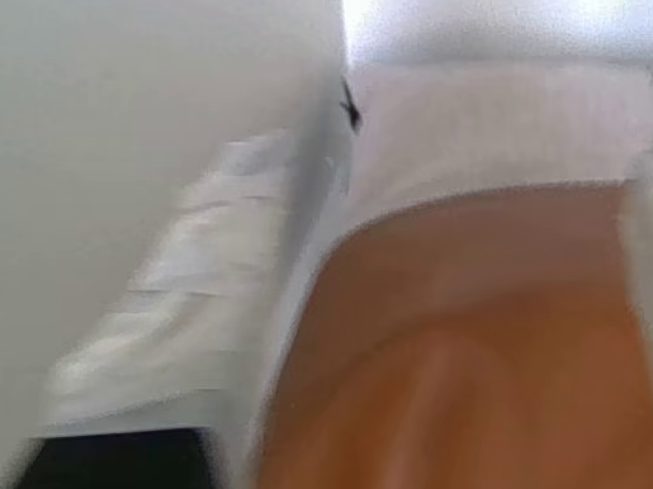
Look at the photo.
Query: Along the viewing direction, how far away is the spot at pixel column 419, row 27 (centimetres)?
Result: Maybe 58 centimetres.
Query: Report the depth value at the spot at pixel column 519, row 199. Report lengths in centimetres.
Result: It's roughly 41 centimetres from the lens.
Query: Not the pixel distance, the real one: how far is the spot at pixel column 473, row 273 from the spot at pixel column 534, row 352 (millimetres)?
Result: Straight line: 63 millimetres.
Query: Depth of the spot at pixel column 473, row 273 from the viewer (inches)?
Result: About 14 inches from the camera.
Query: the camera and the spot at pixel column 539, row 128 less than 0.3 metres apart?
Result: No.
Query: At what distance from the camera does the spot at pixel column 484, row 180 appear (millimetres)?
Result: Close to 446 millimetres.
